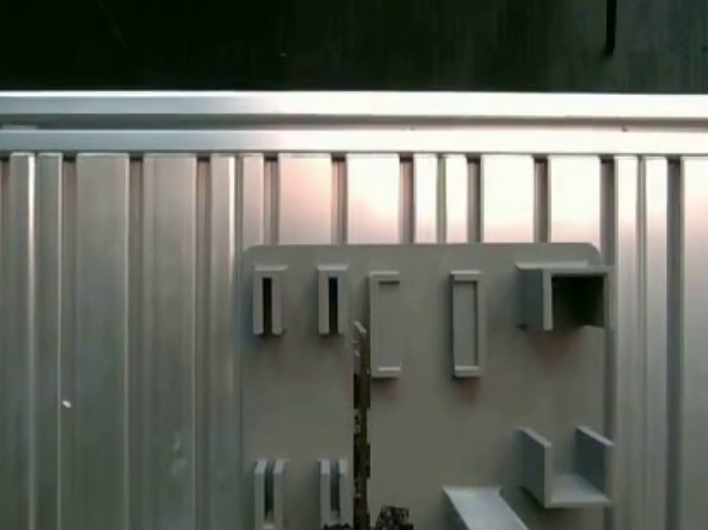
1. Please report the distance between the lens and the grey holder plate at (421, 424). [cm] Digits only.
39.5
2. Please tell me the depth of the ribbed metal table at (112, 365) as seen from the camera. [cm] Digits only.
39.1
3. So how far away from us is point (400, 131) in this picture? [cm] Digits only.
40.5
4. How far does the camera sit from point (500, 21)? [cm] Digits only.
123.9
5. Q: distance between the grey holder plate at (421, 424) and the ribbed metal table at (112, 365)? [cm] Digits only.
18.2
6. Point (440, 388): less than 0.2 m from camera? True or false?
false
